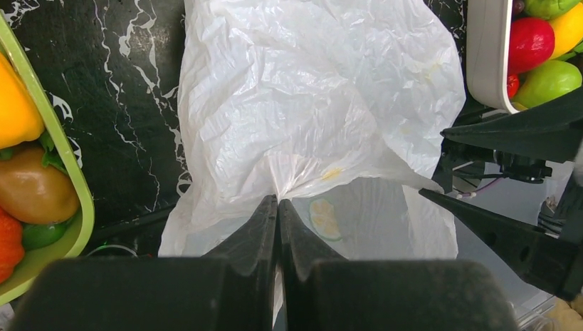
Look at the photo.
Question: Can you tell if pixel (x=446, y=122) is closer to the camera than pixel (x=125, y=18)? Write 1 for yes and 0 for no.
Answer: 0

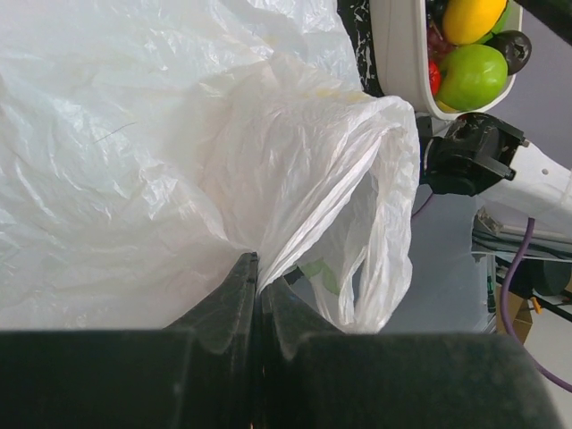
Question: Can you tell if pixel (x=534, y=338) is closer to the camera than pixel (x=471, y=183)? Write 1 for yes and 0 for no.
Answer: 0

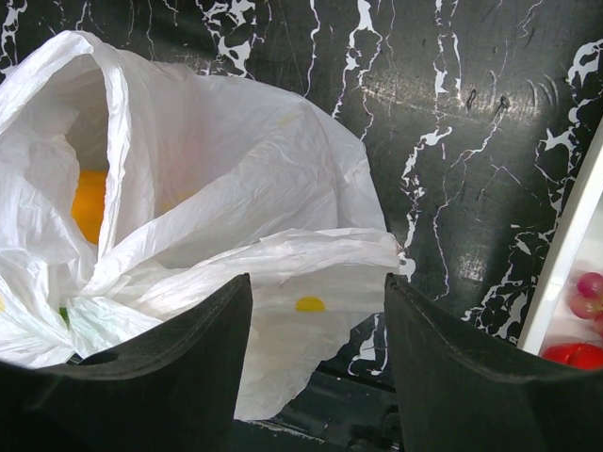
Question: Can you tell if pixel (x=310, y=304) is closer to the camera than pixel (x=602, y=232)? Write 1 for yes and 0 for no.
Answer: 1

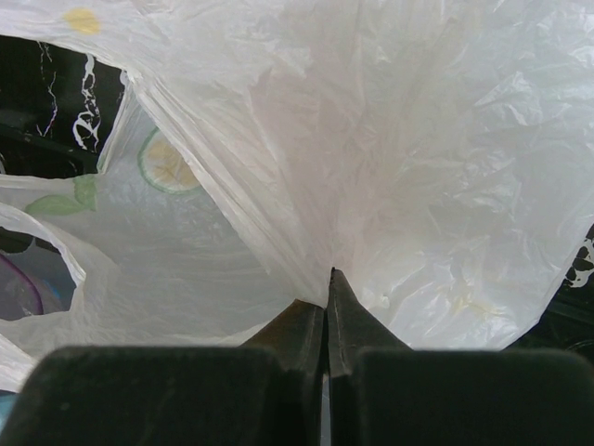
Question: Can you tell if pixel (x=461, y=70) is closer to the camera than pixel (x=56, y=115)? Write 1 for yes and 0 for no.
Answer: 1

